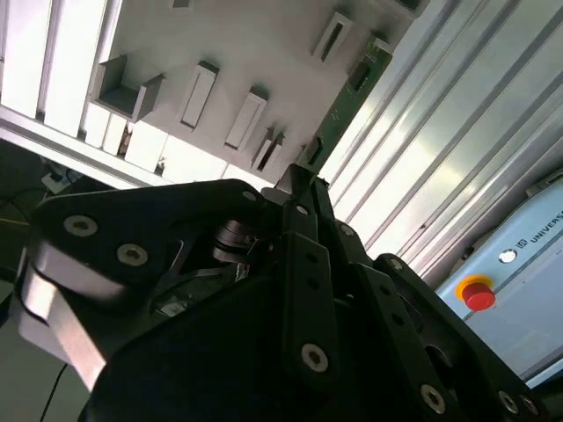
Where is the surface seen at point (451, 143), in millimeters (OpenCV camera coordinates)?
(163, -62, 330)

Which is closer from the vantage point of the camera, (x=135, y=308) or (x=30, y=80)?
(x=135, y=308)

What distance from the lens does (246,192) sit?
11.6 centimetres

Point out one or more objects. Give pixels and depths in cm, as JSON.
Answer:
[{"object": "grey fixture", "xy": [264, 53], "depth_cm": 28.7}]

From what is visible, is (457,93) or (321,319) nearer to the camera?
(321,319)

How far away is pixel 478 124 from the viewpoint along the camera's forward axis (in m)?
0.32

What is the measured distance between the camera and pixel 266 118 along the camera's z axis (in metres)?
0.32

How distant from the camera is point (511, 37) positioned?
0.920 feet

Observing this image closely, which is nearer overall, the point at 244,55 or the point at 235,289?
the point at 235,289

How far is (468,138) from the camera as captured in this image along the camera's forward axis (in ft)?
1.07

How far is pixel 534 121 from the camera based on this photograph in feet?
1.04

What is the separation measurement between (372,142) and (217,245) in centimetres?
25.9

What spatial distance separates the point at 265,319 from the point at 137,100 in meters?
0.25

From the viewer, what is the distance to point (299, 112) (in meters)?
0.31

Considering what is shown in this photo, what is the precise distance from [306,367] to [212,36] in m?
0.28

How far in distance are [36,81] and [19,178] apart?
1230 mm

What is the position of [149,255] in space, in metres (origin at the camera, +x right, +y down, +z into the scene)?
(-0.028, 0.010, 0.074)

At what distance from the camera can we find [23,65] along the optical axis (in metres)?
0.31
